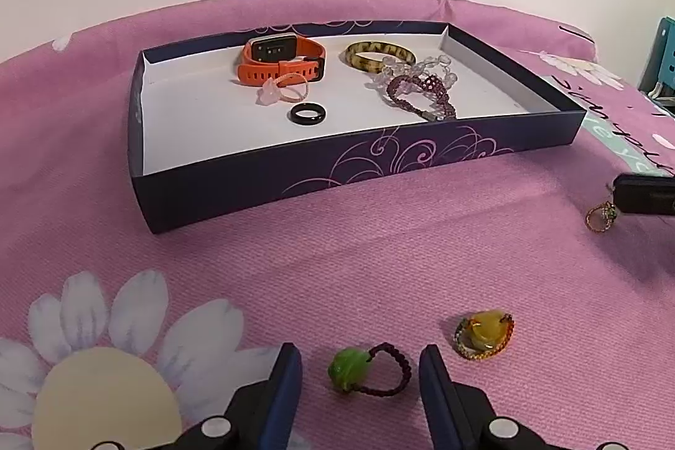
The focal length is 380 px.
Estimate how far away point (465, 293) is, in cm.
15.6
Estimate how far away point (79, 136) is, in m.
0.205
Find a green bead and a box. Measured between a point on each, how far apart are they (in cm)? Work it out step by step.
Green bead: pixel (348, 368), depth: about 11.8 cm
Box: pixel (200, 132), depth: about 20.8 cm
Offset in the image plane: about 14.5 cm
Depth offset = 20.8 - 11.8 = 9.0 cm
Distance = sqrt(offset in the image plane^2 + depth offset^2) = sqrt(14.5^2 + 9.0^2) = 17.1 cm
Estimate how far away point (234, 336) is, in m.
0.131
